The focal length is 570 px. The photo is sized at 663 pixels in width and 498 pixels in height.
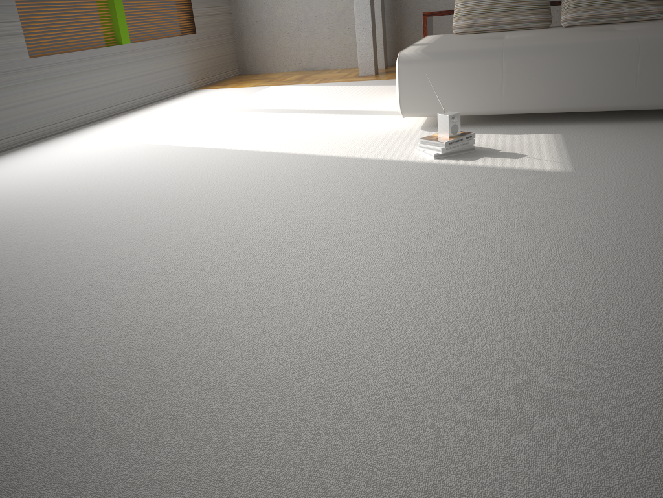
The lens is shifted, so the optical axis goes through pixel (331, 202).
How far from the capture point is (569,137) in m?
3.36

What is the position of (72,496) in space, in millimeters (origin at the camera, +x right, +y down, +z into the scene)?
(-513, 579, 1133)

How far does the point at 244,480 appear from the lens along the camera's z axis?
113 centimetres

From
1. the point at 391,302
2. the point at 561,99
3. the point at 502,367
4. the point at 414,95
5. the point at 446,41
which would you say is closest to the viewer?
the point at 502,367

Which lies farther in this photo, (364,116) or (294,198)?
(364,116)

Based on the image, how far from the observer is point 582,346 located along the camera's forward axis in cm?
144

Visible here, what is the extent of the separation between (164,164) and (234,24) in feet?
16.8

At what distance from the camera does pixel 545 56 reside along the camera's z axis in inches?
139

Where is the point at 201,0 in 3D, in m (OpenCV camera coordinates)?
(-1.68, -2.60, 7.38)

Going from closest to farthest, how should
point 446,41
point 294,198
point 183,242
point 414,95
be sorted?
1. point 183,242
2. point 294,198
3. point 414,95
4. point 446,41

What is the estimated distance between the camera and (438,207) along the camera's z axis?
2.48 meters

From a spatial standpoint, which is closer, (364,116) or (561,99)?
(561,99)

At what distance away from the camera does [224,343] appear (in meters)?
1.61

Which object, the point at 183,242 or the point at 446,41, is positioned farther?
the point at 446,41

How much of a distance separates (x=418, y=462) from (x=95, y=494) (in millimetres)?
642

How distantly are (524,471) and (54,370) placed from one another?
121 cm

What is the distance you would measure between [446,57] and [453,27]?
1.30 metres

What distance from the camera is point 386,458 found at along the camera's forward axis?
1.15 m

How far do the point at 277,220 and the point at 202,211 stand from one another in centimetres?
43

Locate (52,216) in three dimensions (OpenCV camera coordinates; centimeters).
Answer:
(-139, 7, 285)

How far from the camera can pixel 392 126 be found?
13.5ft

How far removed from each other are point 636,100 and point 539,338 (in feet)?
8.43

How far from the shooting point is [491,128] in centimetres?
378
